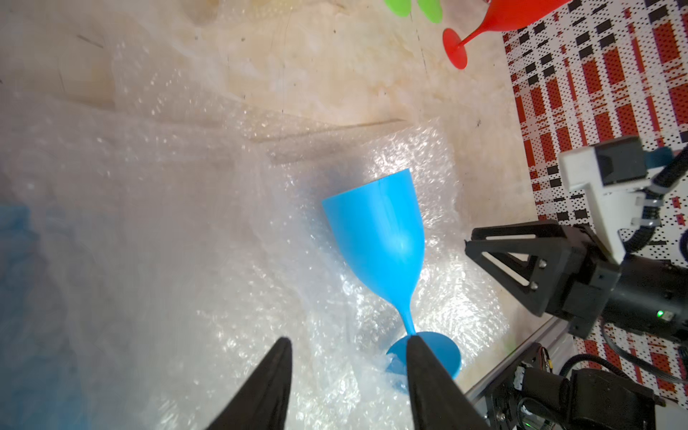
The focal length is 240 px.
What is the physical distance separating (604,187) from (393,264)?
17.3 cm

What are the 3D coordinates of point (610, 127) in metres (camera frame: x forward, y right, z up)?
(0.515, 0.563, 0.172)

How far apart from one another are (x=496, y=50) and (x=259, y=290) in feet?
2.334

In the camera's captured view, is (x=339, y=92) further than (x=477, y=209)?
No

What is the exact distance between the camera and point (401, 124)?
332 mm

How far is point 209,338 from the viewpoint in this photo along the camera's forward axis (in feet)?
0.588

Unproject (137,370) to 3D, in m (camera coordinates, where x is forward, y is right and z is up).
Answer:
(0.157, -0.138, -0.097)

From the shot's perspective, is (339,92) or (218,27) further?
(339,92)

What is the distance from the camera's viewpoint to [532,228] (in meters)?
0.254

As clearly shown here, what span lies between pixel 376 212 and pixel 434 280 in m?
0.187

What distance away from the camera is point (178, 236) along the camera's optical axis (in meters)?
0.177

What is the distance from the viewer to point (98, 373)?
0.485ft

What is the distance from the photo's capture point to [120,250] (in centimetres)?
15.9

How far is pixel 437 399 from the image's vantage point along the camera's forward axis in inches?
2.57

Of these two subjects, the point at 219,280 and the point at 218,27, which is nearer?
the point at 219,280

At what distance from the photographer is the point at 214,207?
192 millimetres

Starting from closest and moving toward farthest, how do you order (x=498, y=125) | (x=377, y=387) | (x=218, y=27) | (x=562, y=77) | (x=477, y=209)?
(x=218, y=27) → (x=377, y=387) → (x=477, y=209) → (x=498, y=125) → (x=562, y=77)

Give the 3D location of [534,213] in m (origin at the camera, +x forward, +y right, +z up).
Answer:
(0.562, 0.434, -0.002)

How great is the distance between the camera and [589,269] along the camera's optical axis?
19.0cm

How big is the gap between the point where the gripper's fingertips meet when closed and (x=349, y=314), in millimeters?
156

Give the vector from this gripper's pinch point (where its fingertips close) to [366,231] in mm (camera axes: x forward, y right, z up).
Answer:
(90, 14, 37)

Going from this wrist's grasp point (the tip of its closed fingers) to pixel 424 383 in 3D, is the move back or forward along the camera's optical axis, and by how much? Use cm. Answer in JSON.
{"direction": "back", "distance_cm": 2.1}

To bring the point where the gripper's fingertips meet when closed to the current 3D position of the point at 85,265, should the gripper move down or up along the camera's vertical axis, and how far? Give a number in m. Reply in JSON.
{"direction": "up", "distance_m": 0.020}

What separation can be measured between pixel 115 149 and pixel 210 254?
3.62 inches

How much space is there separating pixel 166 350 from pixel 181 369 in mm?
17

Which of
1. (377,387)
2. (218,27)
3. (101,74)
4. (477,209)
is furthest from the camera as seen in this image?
(477,209)

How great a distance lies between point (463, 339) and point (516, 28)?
18.13 inches
